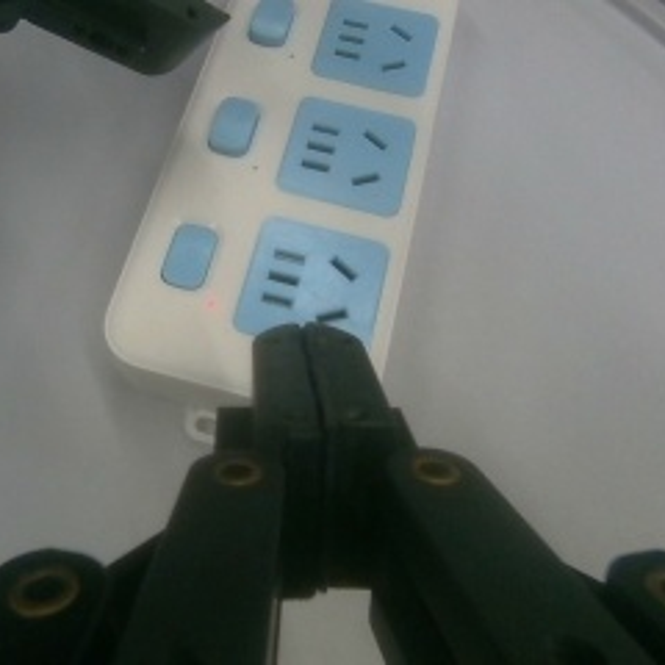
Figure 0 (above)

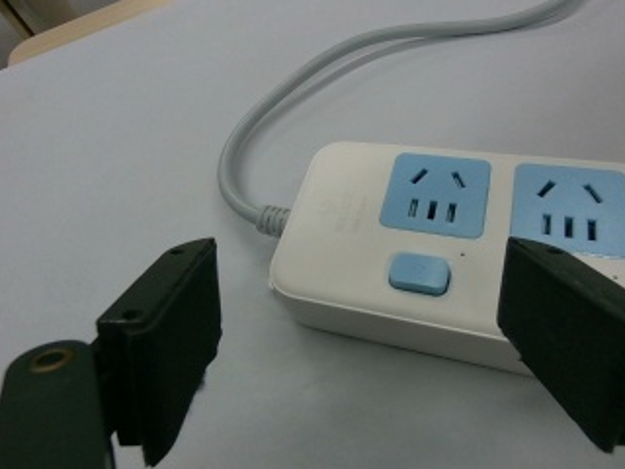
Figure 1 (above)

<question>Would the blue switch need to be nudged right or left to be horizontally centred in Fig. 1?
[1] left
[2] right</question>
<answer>[1] left</answer>
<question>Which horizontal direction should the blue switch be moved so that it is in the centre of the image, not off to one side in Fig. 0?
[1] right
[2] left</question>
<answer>[1] right</answer>
